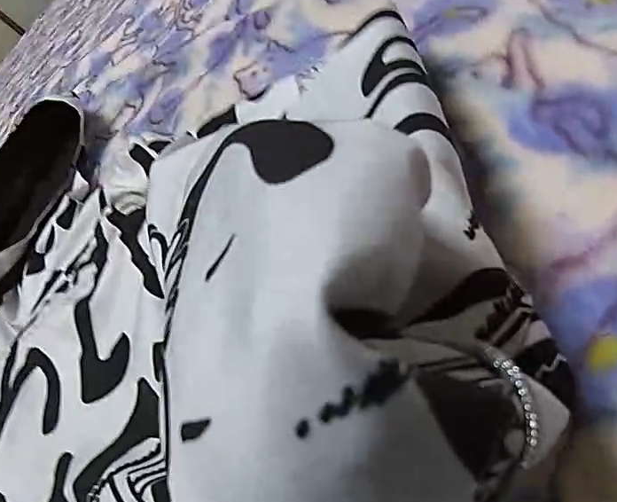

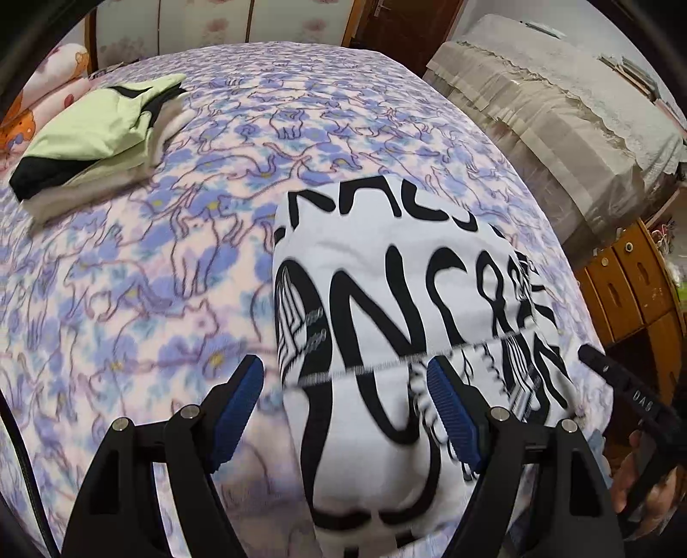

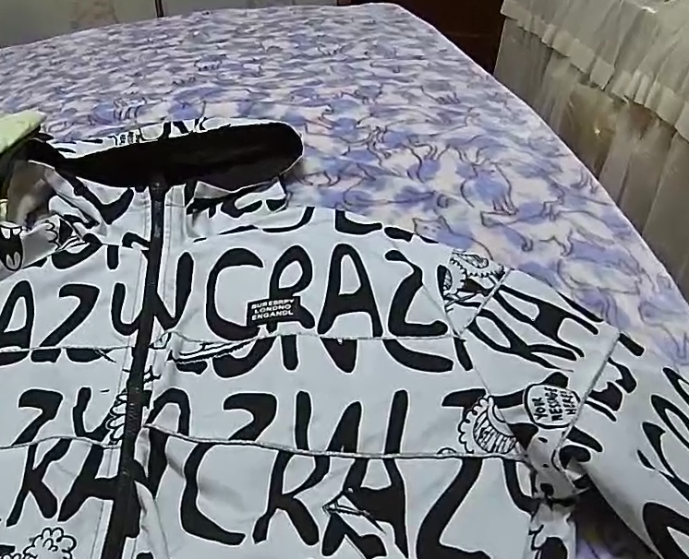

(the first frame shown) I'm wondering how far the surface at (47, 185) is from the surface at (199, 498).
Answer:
Roughly 0.386m.
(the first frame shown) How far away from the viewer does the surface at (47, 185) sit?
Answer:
It's roughly 0.394m from the lens.
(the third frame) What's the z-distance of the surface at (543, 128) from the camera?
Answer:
0.829m.
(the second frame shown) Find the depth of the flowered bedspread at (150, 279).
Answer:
I'd say 0.211m.
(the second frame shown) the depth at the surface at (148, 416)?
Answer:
About 0.157m from the camera.
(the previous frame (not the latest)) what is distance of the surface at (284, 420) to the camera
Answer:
Estimated at 0.187m.
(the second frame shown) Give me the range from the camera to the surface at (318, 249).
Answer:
The surface at (318, 249) sits about 0.197m away.
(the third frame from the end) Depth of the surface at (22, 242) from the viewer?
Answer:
Depth: 0.376m.
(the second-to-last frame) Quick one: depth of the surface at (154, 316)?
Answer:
Looks like 0.197m.
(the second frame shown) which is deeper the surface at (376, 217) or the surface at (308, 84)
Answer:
Probably the surface at (308, 84).
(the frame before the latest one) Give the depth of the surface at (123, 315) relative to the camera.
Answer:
It's 0.189m away.
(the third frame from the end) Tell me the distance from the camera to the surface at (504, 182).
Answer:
0.175m or so.
